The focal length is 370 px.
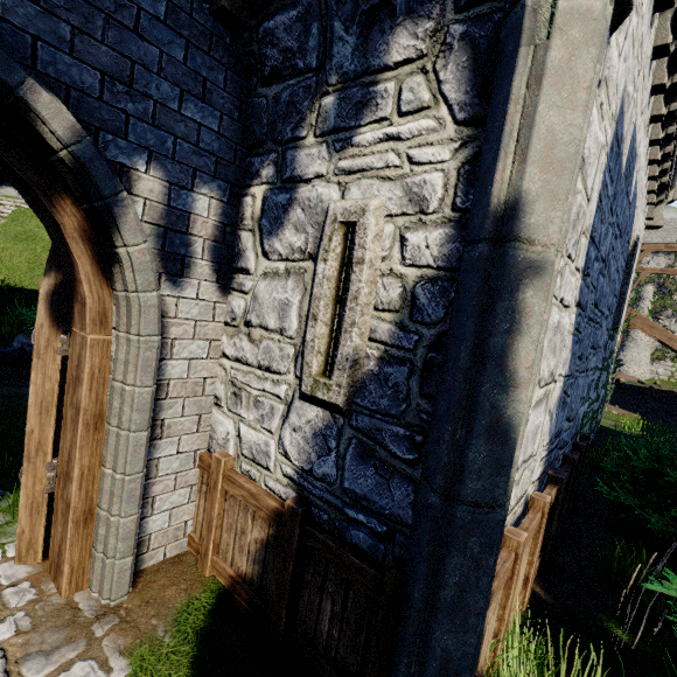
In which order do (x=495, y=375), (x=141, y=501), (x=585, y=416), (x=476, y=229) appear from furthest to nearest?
1. (x=585, y=416)
2. (x=141, y=501)
3. (x=476, y=229)
4. (x=495, y=375)

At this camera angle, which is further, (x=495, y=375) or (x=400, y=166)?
(x=400, y=166)

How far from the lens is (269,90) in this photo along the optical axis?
3286 millimetres

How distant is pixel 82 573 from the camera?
3.10m

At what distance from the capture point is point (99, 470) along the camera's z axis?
3.07m

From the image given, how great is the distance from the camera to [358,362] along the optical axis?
103 inches

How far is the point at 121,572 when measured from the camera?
9.93ft

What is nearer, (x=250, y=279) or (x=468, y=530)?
(x=468, y=530)

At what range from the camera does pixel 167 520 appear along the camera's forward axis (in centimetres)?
357

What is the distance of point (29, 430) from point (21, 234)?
13.3 metres

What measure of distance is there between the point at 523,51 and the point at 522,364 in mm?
1518

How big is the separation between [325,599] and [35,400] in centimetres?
283

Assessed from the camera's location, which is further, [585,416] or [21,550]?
[585,416]

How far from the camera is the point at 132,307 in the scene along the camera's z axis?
9.21 ft

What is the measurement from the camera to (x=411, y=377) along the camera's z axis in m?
2.38

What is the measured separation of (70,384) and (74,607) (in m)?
1.77

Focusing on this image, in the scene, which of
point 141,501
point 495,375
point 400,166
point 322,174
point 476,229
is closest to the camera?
point 495,375

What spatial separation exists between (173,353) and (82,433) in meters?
0.91

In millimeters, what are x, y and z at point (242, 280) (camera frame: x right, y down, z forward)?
(-910, -544, 3526)

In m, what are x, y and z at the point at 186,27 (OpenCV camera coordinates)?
(-1.20, -2.44, 2.95)

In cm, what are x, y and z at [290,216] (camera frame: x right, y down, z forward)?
(-41, -102, 315)

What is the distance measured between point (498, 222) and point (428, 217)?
22.2 inches

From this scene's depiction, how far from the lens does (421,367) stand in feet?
7.66
